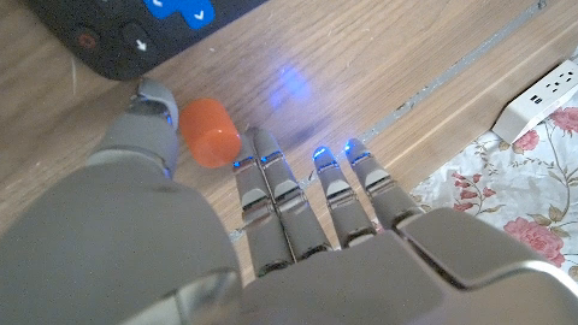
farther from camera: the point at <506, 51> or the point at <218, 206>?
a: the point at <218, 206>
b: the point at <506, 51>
b
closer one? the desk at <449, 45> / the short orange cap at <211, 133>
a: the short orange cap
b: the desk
a
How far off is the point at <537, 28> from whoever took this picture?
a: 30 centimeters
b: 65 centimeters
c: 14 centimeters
a
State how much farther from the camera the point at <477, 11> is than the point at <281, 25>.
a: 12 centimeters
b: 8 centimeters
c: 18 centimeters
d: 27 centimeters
b
